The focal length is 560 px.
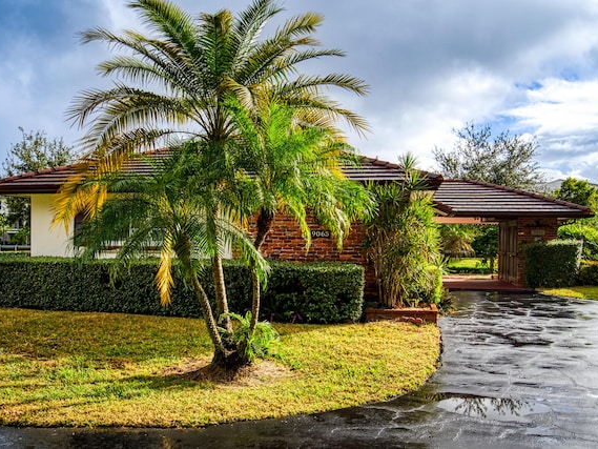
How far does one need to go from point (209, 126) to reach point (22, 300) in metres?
6.89

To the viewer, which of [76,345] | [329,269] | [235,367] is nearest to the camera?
[235,367]

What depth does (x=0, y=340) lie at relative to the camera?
966cm

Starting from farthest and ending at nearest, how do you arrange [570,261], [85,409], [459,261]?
[459,261]
[570,261]
[85,409]

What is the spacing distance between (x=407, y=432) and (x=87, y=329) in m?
6.84

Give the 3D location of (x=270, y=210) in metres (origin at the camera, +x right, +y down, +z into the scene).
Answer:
(-0.37, -0.18, 7.29)

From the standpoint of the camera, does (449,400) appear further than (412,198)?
No

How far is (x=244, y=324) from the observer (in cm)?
779

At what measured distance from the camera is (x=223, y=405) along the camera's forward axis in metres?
6.32

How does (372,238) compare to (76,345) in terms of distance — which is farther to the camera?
(372,238)

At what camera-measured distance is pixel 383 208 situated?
11.8 m

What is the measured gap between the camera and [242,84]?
8528mm

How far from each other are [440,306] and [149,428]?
9167mm

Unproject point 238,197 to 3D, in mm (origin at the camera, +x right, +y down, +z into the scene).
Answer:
(-758, -340, 6978)

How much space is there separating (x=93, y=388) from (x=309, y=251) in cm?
700

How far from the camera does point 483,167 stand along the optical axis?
3705 centimetres

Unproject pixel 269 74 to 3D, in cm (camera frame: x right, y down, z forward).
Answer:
(-47, -238, 890)

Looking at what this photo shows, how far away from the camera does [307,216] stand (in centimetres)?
1325

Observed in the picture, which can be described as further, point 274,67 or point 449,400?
point 274,67

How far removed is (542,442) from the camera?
5357 millimetres

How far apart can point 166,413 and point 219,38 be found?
5.26m

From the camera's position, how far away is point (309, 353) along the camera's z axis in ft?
28.5

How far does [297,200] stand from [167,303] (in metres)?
5.31
